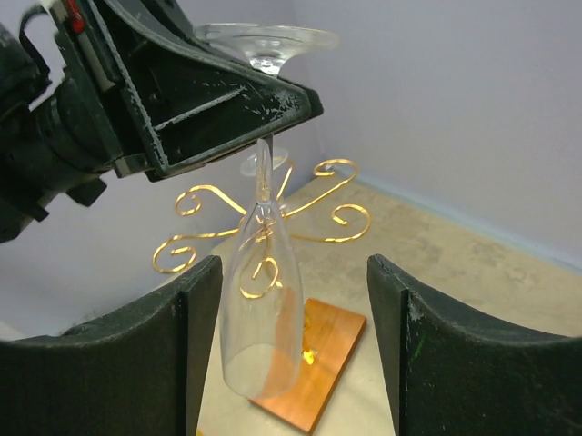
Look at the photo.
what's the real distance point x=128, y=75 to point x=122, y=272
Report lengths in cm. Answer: 74.5 cm
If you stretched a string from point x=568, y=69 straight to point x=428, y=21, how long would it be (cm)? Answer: 23.5 cm
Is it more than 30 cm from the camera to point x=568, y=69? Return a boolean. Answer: True
